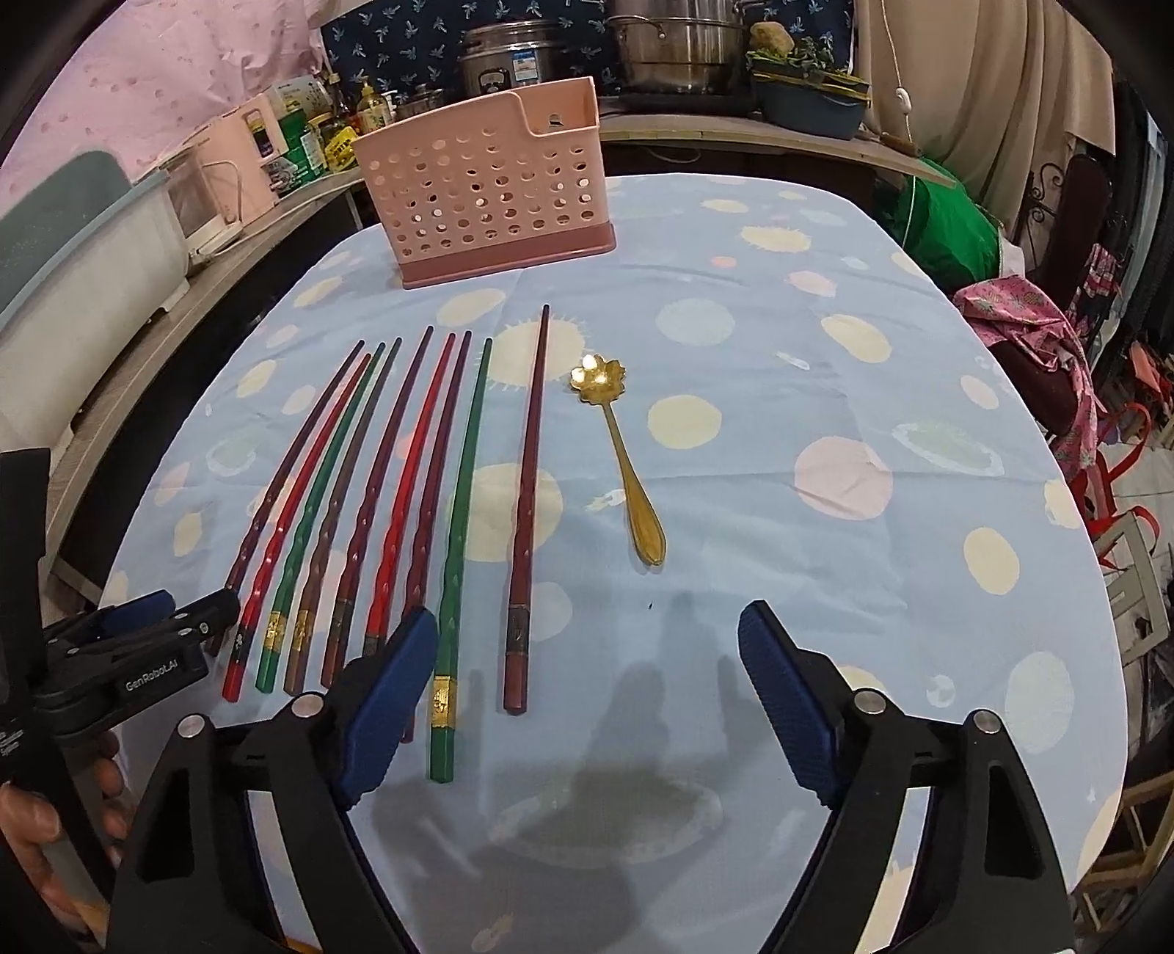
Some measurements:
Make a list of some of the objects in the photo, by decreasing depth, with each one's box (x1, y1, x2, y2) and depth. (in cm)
pink plastic basket: [354, 77, 616, 288], 27.0 cm
gold flower spoon: [570, 354, 666, 567], 22.8 cm
dark red chopstick: [206, 340, 364, 657], 19.2 cm
dark red chopstick: [401, 332, 472, 742], 17.6 cm
dark red chopstick: [321, 326, 433, 688], 17.3 cm
brown chopstick: [284, 338, 402, 696], 17.3 cm
bright red chopstick: [222, 354, 371, 702], 17.3 cm
green chopstick: [255, 343, 385, 693], 17.2 cm
bright red chopstick: [363, 334, 456, 655], 16.6 cm
dark red chopstick: [503, 305, 550, 716], 15.6 cm
green chopstick: [429, 338, 492, 783], 14.5 cm

